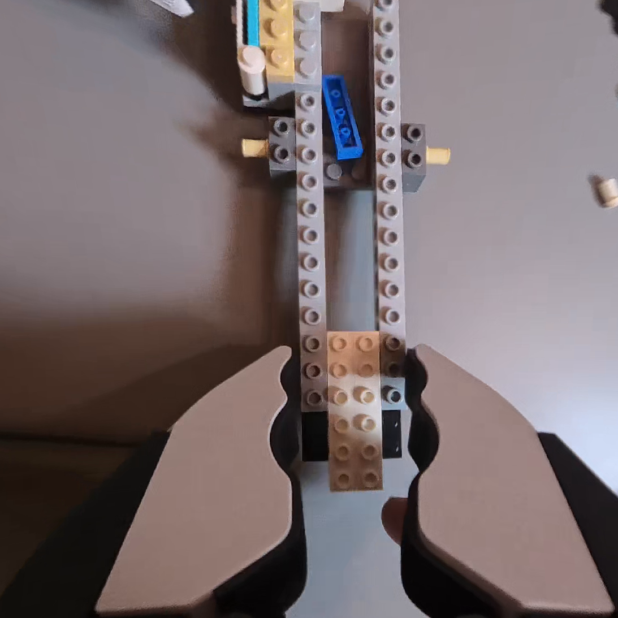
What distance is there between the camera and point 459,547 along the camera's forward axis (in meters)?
0.063

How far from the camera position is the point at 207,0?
0.552ft

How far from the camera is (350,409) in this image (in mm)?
131

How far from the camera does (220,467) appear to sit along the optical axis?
0.274 feet

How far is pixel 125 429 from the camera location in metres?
0.156

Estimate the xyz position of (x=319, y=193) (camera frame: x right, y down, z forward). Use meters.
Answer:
(0.005, -0.033, 0.147)

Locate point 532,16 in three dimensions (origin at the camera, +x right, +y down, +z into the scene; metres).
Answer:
(0.083, -0.102, 0.174)

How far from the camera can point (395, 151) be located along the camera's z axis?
147 mm

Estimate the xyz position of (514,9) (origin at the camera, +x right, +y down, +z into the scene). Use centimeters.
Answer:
(7.6, -10.4, 17.4)

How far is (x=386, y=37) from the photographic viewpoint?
153 mm

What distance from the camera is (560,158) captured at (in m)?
0.171

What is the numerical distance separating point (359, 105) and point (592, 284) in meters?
0.108

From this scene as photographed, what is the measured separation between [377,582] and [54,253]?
0.521 ft

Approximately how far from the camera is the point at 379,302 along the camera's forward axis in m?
0.141
